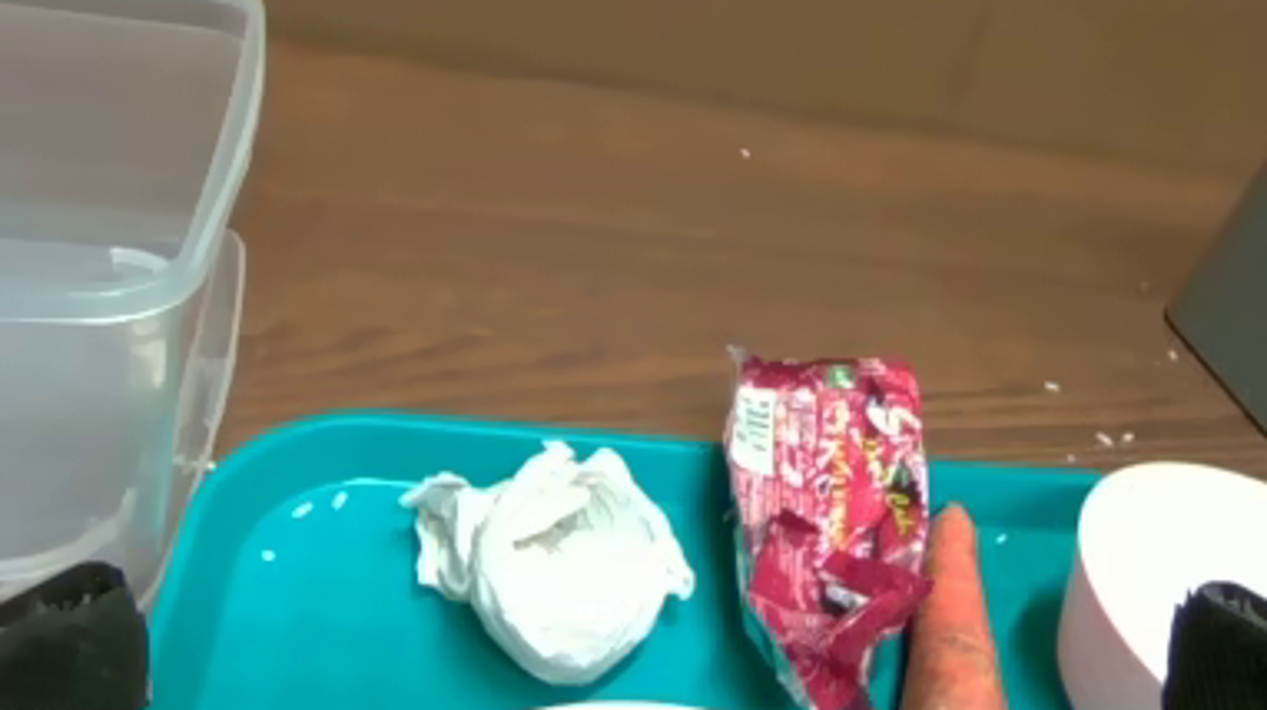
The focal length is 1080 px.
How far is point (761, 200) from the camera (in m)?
0.55
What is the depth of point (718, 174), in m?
0.57
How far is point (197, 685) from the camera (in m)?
0.26
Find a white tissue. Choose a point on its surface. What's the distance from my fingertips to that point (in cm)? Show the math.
Where the fingertips would meet: at (647, 626), depth ≈ 9.5 cm
White tissue: at (548, 545), depth ≈ 28.3 cm
Forward = object depth - fingertip depth = 28.3 - 9.5 = 18.8 cm
Right of the fingertips ≈ -2.8 cm
Down from the fingertips ≈ 4.5 cm
Total distance = √(forward² + right² + down²) = √(18.8² + (-2.8)² + 4.5²) = 19.5 cm
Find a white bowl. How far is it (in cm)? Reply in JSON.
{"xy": [1182, 525], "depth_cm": 33.8}
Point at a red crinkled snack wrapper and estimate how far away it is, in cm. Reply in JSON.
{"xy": [824, 439], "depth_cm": 34.3}
